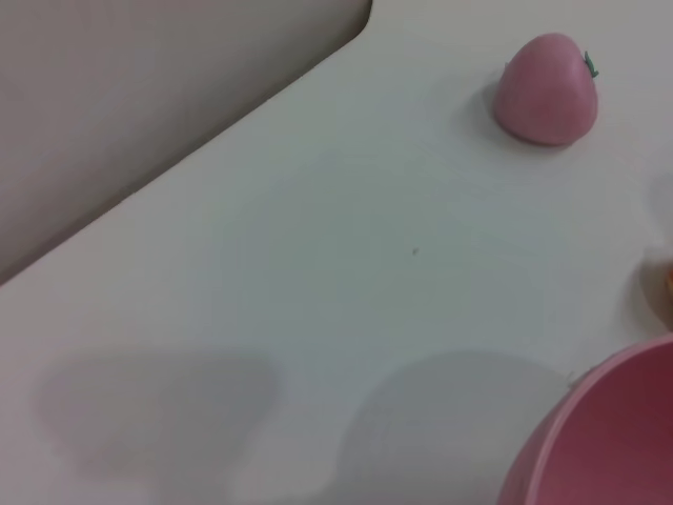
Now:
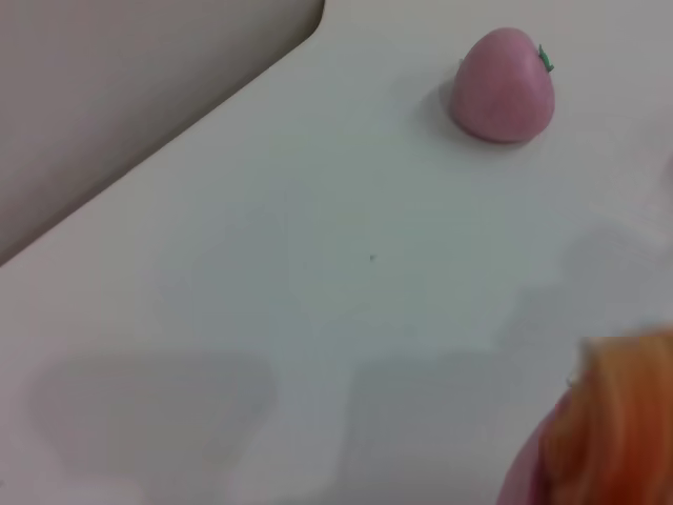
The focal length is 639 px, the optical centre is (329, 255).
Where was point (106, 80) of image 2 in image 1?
[165, 76]
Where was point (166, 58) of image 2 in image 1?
[220, 56]
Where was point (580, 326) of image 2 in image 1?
[621, 328]
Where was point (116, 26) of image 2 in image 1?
[176, 24]
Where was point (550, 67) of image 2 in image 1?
[595, 73]
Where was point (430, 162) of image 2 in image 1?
[473, 163]
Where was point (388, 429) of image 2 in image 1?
[430, 420]
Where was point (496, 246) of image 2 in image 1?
[538, 247]
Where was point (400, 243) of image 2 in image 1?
[442, 241]
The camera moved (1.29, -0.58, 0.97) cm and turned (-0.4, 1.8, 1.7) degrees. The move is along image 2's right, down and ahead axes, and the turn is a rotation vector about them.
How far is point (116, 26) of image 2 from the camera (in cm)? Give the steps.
In image 1: (176, 24)
Lens distortion: small
Corrected for the turn = (176, 24) rotated by (0.4, -1.8, -1.7) degrees = (147, 22)
Parallax in x = 147 - 116 = 31 px
Pixels from centre = 147 - 329 = -182 px
Depth = (focal length · move right - pixels from centre · move ahead) / parallax = (639 · 1.29 - (-182) · 0.97) / 31 = (824.31 - (-176.54)) / 31 = 1000.85 / 31 = 32.3 cm
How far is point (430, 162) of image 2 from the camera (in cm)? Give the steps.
In image 1: (473, 163)
Lens distortion: small
Corrected for the turn = (473, 163) rotated by (0.4, -1.8, -1.7) degrees = (449, 155)
Parallax in x = 449 - 430 = 19 px
Pixels from centre = 449 - 329 = 120 px
Depth = (focal length · move right - pixels from centre · move ahead) / parallax = (639 · 1.29 - 120 · 0.97) / 19 = (824.31 - 116.4) / 19 = 707.91 / 19 = 37.3 cm
